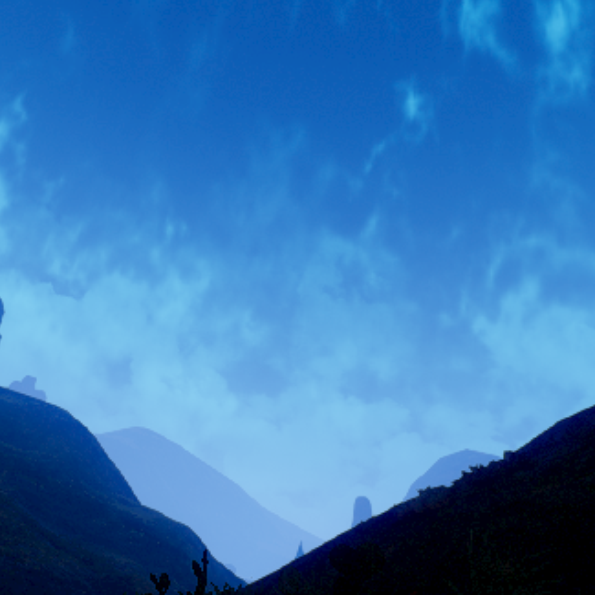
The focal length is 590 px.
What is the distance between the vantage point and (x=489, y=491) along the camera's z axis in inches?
355

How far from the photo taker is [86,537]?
166 feet

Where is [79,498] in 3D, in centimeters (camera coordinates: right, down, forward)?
(-2234, 2057, 5587)

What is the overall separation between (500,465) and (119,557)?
48046 mm

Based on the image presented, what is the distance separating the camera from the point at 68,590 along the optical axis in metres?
30.8

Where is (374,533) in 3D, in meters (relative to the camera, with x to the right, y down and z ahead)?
(1.11, 3.69, 9.32)

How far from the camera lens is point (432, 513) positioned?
8.94 m

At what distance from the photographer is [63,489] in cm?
5563

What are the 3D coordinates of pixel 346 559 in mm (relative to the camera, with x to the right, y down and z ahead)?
(235, 1395, 3148)

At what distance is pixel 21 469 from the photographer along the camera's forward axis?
54647mm

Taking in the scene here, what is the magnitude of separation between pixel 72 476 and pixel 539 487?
61575 mm

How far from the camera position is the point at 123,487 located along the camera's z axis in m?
70.5

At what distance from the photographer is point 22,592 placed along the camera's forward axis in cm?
2765

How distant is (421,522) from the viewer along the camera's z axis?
8705 mm
